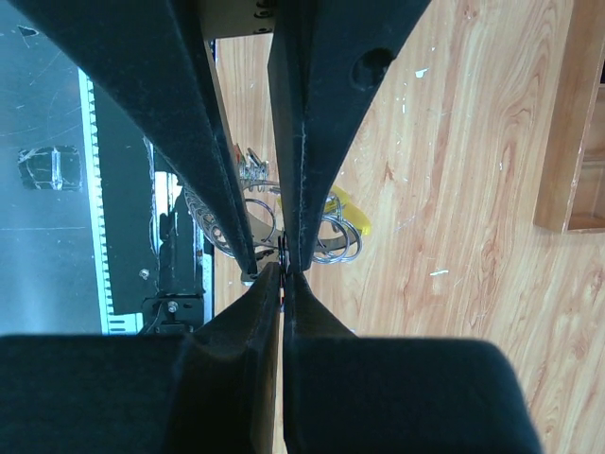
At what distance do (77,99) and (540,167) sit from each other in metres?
0.544

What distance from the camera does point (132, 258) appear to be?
1.373 ft

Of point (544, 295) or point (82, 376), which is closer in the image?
point (82, 376)

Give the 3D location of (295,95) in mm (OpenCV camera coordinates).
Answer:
(-1, -27, 76)

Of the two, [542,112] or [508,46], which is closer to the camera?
[508,46]

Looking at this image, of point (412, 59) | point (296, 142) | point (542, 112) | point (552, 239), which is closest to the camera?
point (296, 142)

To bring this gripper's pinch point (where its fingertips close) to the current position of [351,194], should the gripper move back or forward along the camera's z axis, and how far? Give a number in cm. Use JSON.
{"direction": "forward", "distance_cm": 29.0}

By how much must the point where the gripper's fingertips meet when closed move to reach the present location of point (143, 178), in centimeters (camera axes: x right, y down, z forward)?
(-16.3, -6.9, 24.7)

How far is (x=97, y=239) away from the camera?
0.407m

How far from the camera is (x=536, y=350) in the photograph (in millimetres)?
559

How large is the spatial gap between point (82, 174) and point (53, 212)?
0.054 meters

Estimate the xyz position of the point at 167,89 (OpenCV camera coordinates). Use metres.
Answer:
(-0.023, -0.023, 0.063)

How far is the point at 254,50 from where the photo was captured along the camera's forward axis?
377 millimetres

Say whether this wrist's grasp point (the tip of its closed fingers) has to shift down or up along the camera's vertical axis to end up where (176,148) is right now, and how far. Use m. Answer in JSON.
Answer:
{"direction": "up", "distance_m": 0.035}

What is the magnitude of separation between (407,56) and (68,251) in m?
0.434

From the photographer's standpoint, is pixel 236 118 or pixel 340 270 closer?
pixel 236 118

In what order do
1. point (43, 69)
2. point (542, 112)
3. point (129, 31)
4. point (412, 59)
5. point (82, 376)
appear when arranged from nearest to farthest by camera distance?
point (82, 376) → point (129, 31) → point (43, 69) → point (412, 59) → point (542, 112)

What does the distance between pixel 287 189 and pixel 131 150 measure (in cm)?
33.4

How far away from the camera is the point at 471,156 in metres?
0.449

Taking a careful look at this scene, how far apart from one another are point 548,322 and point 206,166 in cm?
63.0

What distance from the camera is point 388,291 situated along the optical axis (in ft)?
1.597

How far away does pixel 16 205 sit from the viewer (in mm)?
383

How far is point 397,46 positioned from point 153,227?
0.394 m

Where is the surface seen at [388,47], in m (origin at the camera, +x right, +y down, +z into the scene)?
(0.016, -0.031, 0.064)

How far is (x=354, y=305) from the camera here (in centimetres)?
48.5

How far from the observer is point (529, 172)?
0.469 metres

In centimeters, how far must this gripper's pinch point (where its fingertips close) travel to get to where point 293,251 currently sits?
3.2
